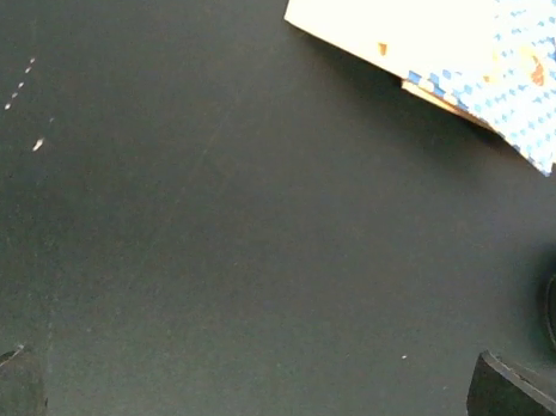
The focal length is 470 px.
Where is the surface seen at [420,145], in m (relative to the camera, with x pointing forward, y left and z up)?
(0.390, -0.116, 0.051)

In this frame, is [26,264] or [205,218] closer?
[26,264]

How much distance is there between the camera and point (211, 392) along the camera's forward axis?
0.23 meters

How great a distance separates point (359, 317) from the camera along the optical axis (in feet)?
0.98

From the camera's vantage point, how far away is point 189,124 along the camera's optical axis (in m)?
0.26

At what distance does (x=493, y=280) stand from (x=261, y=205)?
9.71 inches

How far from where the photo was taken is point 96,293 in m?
0.20

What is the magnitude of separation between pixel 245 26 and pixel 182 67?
0.06 meters

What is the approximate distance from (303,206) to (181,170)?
0.08 metres

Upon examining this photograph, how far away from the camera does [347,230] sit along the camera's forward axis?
0.31 metres

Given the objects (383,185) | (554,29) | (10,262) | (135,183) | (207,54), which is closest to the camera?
(10,262)

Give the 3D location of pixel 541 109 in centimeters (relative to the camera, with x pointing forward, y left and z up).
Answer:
(43.6, -23.9, 9.0)

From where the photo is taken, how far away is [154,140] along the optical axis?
0.24 meters

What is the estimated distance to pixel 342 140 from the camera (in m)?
0.33

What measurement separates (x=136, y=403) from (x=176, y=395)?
0.02 metres

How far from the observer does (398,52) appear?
0.34 meters

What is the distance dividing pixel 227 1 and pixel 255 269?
169mm

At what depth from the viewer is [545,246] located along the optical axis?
1.596 ft

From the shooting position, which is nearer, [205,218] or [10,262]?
[10,262]

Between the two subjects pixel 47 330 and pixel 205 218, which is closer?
pixel 47 330

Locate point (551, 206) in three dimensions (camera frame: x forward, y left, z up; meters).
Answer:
(0.518, -0.296, 0.002)

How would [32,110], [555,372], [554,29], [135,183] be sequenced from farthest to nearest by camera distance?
[554,29] > [555,372] > [135,183] > [32,110]

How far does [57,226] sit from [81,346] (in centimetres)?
5.3
